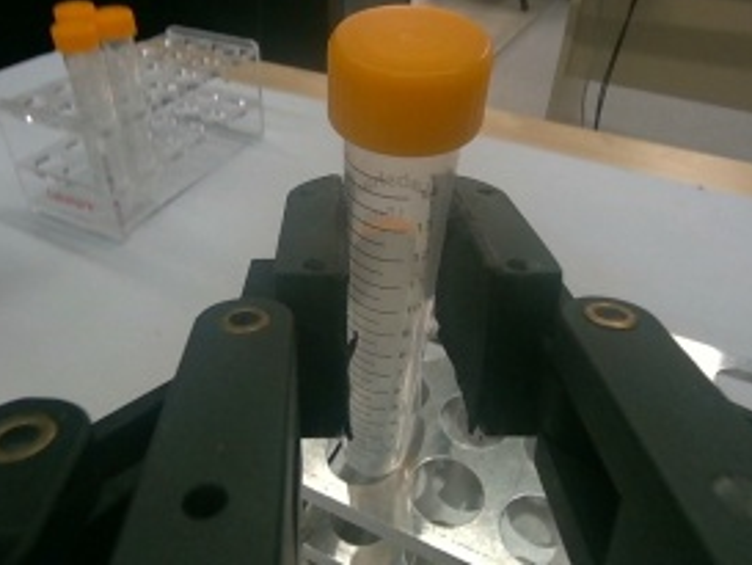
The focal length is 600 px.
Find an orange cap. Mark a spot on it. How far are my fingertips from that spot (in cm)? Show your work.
Where the fingertips would meet: at (396, 269), depth ~ 11.2 cm
Orange cap: at (409, 48), depth ~ 6.6 cm
Ahead = object depth - fingertip depth = 6.6 - 11.2 = -4.6 cm
Right of the fingertips ~ -0.2 cm
Down from the fingertips ~ -2.7 cm
Distance = sqrt(ahead**2 + right**2 + down**2) = sqrt((-4.6)**2 + (-0.2)**2 + (-2.7)**2) = 5.3 cm
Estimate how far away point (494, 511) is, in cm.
14.4
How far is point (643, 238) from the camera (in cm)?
36.1
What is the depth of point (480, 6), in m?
3.303
